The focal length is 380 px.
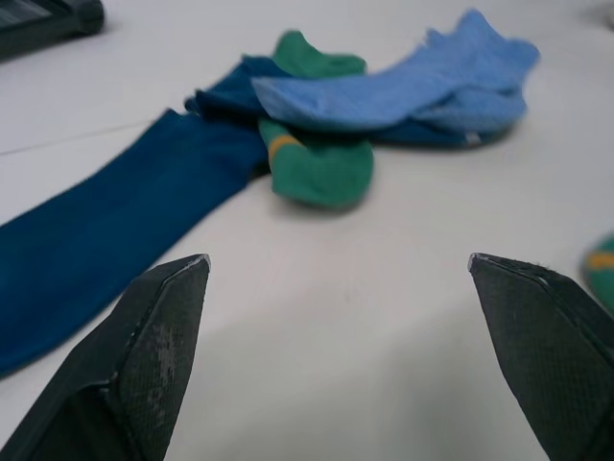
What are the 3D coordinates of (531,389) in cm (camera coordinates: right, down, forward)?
(4.5, 3.2, 7.5)

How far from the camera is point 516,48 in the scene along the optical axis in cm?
33.8

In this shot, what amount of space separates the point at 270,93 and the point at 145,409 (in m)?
0.186

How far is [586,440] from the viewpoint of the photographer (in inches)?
2.38

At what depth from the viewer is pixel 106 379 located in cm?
5.4

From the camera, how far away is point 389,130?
231mm

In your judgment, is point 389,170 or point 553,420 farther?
point 389,170

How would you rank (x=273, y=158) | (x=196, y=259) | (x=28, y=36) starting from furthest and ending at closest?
(x=28, y=36)
(x=273, y=158)
(x=196, y=259)

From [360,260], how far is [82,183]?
0.533 ft

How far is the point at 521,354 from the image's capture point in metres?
0.078

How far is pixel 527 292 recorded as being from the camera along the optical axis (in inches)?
2.98

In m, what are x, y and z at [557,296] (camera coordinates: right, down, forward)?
(0.046, 0.012, 0.069)

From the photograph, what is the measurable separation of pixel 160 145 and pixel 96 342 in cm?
19.5

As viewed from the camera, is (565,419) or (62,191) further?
(62,191)

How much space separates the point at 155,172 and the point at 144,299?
0.171 metres

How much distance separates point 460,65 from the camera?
0.315 metres

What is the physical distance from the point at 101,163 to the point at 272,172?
0.132m

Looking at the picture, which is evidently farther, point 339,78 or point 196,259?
point 339,78

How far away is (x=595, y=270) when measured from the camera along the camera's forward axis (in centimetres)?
15.9

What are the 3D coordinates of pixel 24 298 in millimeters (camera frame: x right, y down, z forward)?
(-123, 31, 165)

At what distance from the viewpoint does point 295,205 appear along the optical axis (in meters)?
0.209

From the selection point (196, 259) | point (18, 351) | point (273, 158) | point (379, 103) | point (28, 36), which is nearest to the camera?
point (196, 259)

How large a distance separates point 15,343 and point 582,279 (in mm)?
243
